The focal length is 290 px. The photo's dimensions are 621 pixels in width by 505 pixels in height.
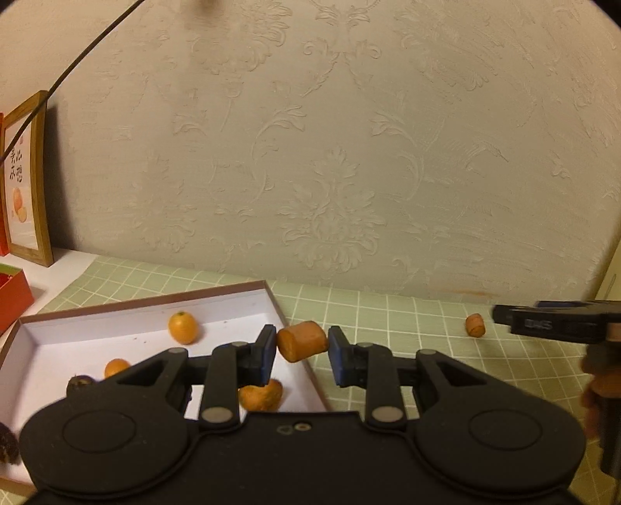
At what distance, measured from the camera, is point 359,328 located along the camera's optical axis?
1.063 ft

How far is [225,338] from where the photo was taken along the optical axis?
0.298 metres

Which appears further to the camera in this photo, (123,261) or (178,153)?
(123,261)

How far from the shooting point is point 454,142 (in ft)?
0.970

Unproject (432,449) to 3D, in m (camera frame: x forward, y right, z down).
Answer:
(0.046, 0.026, 0.038)

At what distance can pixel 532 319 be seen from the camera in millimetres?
167

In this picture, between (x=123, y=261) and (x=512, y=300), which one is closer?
(x=512, y=300)

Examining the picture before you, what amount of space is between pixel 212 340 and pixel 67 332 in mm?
187

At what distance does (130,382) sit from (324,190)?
1.053 ft

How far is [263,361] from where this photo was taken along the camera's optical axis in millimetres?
105

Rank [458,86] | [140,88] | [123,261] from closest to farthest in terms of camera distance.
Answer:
1. [458,86]
2. [140,88]
3. [123,261]

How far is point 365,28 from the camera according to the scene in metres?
0.249

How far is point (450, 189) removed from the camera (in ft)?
1.063

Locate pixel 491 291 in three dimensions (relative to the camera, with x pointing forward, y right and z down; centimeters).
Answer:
(37.5, 28.5, 4.2)

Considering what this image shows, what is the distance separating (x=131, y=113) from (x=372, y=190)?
1.220ft

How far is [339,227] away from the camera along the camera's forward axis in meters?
0.376

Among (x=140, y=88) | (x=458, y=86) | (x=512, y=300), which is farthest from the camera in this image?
(x=512, y=300)

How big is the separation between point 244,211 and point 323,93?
0.188 metres

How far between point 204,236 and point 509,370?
44.6 centimetres

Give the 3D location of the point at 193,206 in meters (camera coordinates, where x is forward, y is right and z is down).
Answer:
(0.395, -0.162, -0.084)

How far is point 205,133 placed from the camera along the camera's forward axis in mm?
342

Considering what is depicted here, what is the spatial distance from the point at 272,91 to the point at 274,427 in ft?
1.149
